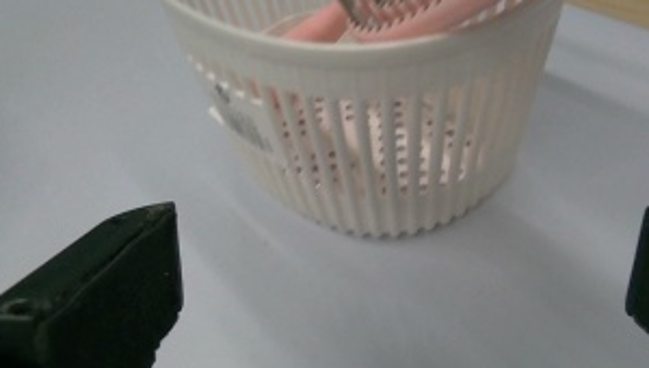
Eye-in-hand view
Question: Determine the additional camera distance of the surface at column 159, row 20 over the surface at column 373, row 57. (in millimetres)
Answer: 219 mm

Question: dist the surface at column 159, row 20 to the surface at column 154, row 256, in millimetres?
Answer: 306 mm

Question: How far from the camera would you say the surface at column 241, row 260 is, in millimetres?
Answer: 206 mm

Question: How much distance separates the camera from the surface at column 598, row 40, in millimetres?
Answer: 260 mm

